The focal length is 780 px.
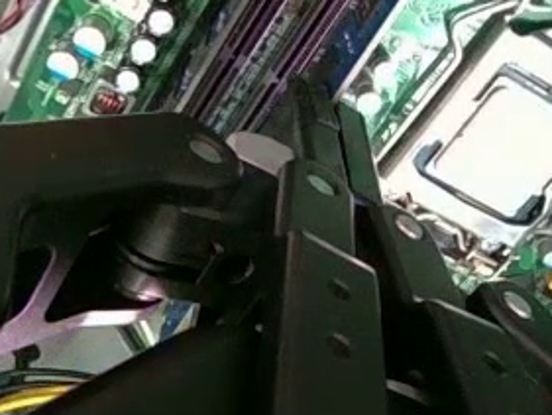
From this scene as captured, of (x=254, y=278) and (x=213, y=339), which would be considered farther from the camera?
(x=254, y=278)

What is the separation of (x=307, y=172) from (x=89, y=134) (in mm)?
37

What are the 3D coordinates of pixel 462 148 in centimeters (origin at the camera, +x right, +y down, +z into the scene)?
(4.9, -1.6, 20.6)

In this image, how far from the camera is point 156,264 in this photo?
0.113m

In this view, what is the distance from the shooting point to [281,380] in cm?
7.6

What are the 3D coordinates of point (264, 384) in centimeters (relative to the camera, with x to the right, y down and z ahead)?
(-0.1, 1.8, 7.8)

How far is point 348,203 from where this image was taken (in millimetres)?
127

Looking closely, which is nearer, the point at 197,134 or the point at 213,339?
the point at 213,339

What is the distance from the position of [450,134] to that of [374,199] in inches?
2.70

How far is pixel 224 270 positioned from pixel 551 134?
0.401 feet

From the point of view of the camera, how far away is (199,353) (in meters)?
0.086

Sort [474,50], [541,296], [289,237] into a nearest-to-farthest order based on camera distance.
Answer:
[289,237]
[474,50]
[541,296]

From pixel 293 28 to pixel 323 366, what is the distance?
122 mm

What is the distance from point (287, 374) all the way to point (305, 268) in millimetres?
22

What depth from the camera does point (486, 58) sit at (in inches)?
7.56

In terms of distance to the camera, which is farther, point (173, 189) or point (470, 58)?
point (470, 58)

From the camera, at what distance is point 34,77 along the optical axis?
0.202 m

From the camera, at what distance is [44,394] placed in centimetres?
21.3

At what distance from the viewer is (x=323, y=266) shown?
0.100 meters

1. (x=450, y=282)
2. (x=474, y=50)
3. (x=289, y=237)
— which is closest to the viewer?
(x=289, y=237)

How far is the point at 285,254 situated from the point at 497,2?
11.8cm

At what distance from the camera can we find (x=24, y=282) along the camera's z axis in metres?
0.099

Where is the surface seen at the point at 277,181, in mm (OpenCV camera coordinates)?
(0, -4, 133)
